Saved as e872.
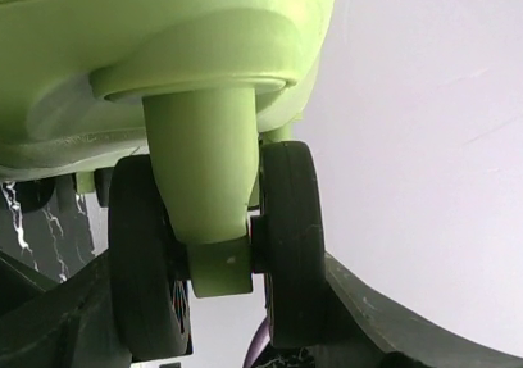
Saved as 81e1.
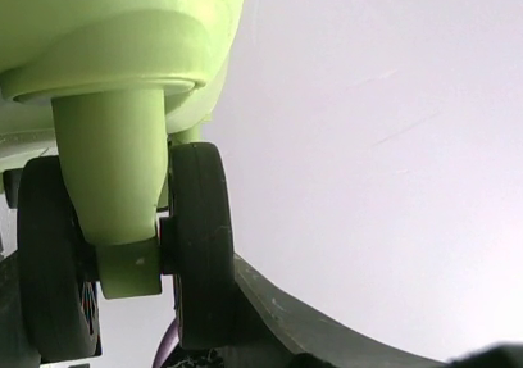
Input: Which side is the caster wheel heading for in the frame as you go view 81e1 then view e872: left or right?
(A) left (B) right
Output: (B) right
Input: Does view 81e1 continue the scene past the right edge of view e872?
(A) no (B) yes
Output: (B) yes
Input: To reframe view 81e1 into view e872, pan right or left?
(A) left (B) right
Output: (A) left
